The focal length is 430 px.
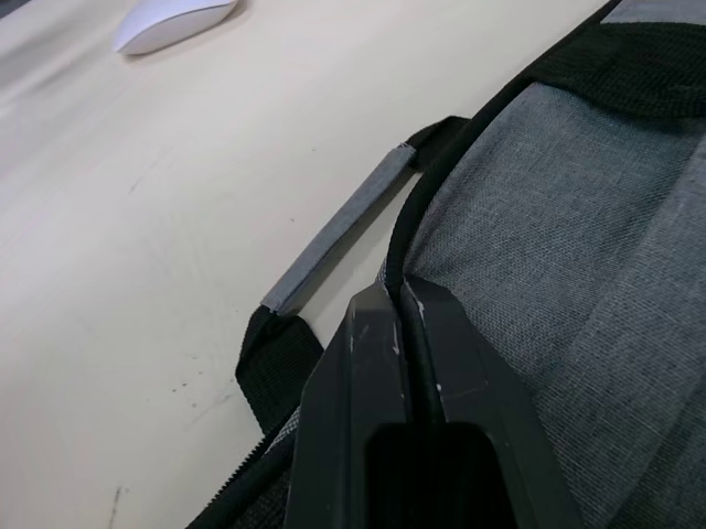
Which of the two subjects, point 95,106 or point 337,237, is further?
point 95,106

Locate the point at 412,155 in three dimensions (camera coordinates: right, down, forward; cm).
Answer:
(2.2, -4.0, 16.7)

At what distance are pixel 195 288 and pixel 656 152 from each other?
16.8cm

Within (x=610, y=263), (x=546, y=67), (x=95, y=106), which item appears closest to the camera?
(x=610, y=263)

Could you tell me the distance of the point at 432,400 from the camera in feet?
0.201

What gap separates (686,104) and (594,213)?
4.0 cm

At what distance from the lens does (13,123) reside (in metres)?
0.354

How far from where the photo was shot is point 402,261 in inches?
3.72

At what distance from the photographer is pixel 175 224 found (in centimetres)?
21.7

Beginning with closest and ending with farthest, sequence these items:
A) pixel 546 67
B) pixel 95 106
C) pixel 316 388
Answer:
pixel 316 388, pixel 546 67, pixel 95 106

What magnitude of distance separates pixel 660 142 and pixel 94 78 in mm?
408

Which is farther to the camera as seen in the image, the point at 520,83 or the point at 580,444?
the point at 520,83

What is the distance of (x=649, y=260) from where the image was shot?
88 millimetres

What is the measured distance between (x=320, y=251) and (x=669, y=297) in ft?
0.345

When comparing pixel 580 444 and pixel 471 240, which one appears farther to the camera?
pixel 471 240

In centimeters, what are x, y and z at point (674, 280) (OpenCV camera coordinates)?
(6.2, 0.4, 8.2)

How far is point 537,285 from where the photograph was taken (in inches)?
3.74

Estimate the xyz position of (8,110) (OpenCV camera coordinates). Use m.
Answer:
(-0.302, -0.129, 0.371)

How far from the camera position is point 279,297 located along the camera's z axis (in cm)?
15.1

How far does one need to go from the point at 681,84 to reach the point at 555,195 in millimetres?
46

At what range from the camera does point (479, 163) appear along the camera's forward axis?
116mm

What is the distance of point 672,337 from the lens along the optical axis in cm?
7.6

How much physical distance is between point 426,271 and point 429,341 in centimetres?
3.6
